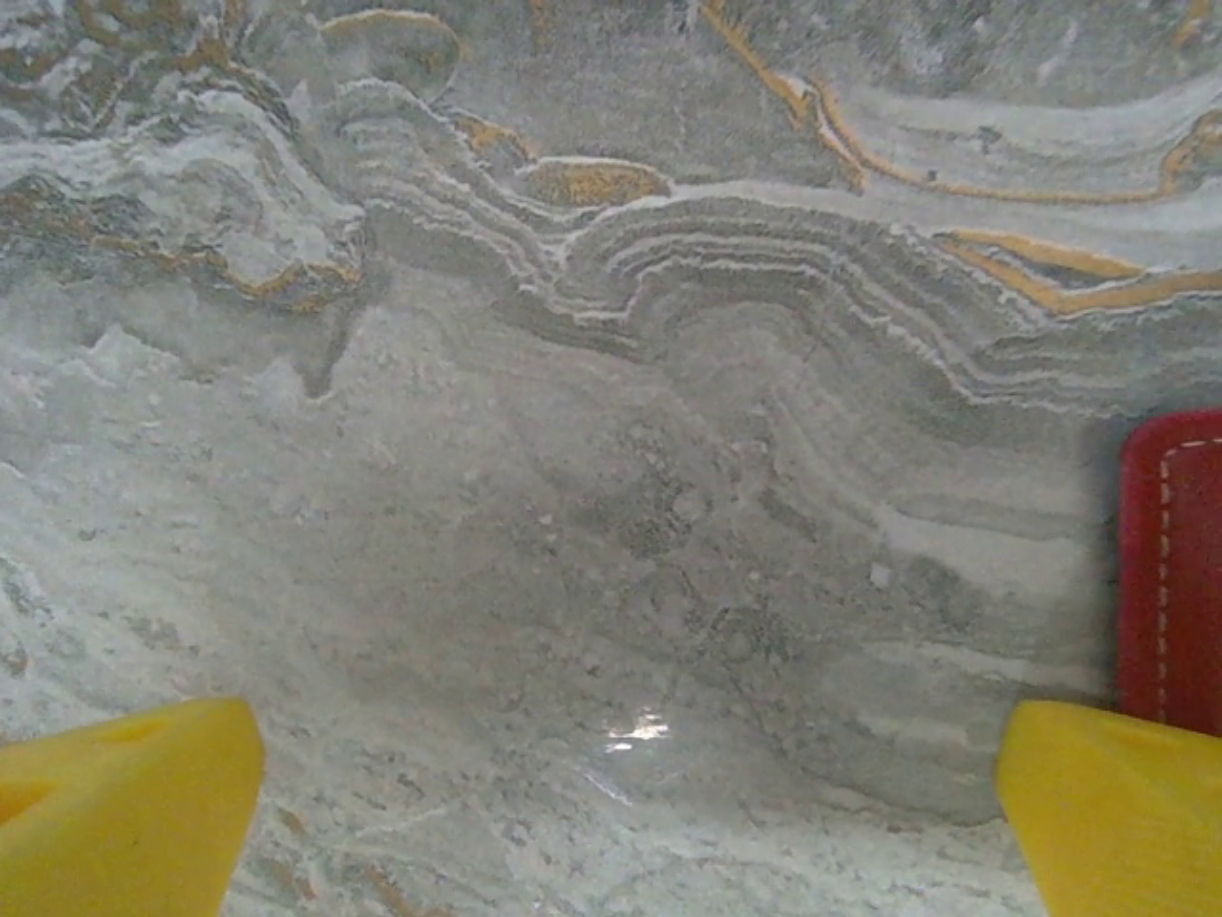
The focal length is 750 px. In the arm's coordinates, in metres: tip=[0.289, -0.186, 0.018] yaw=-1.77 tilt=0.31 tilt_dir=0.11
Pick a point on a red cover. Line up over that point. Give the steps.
Red cover: pixel (1173, 457)
Where the gripper would land: (634, 723)
Error right in the picture: about 0.060 m
Error up in the picture: about 0.036 m
Picture right, in the arm's axes = (cos(yaw), sin(yaw)) = (cos(-1.77), sin(-1.77)) = (-0.198, -0.980)
Picture up, in the arm's axes = (-sin(yaw), cos(yaw)) = (0.980, -0.198)
Move = error right * picture right + error up * picture up = 0.060 * (-0.198, -0.980) + 0.036 * (0.980, -0.198) = (0.023, -0.066) m
Goal = tip + move = (0.289, -0.186) + (0.023, -0.066) = (0.312, -0.252) m
Length of the move = sqrt(0.023^2 + (-0.066)^2) = 0.070 m
Lined up before the move (within 0.02 m)? 0.070 >= 0.02, so no
